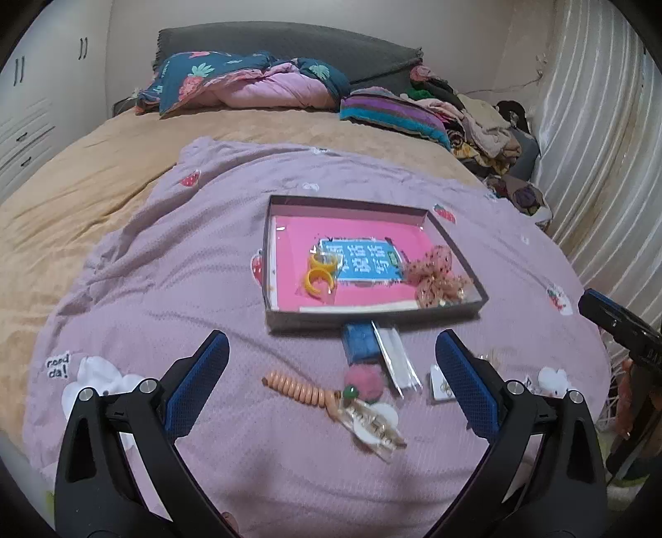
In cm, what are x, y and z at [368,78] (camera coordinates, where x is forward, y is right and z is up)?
(158.6, 29.1, 144.0)

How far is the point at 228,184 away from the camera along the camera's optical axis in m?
0.447

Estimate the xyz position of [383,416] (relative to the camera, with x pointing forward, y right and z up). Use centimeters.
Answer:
(18.8, 4.5, -13.1)

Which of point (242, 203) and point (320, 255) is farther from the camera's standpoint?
point (242, 203)

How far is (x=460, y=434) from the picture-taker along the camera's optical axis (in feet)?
0.665

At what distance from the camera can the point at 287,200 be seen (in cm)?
40.4

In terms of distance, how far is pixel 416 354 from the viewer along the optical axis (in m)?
0.273

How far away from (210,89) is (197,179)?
2.717 feet

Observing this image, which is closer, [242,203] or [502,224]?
[242,203]

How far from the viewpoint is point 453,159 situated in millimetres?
1000

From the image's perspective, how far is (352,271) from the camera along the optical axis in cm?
35.1

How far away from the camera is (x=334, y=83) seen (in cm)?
106.1

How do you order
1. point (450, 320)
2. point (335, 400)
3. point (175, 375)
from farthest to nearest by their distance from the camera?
point (450, 320) > point (335, 400) > point (175, 375)

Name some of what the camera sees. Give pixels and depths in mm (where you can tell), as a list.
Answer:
- coil hair tie [296, 387]
- purple blanket [166, 269]: 290 mm
- shallow box [373, 314]: 265 mm

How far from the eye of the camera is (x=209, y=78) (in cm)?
82.0

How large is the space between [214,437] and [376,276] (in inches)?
11.15

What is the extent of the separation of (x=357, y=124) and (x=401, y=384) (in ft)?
3.730

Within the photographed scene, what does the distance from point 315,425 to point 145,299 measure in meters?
0.242
